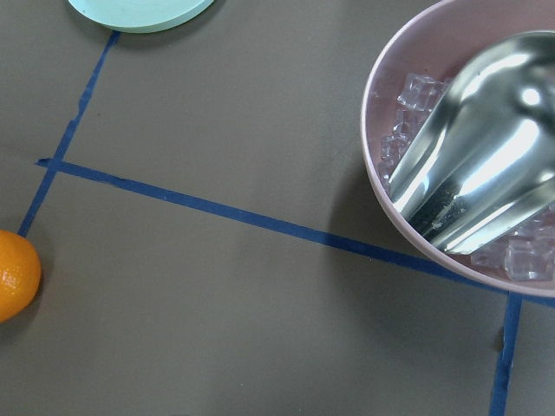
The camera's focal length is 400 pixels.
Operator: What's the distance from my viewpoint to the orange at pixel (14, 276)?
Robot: 12.1 inches.
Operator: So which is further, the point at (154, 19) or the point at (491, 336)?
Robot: The point at (154, 19).
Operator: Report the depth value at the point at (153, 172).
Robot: 14.1 inches.
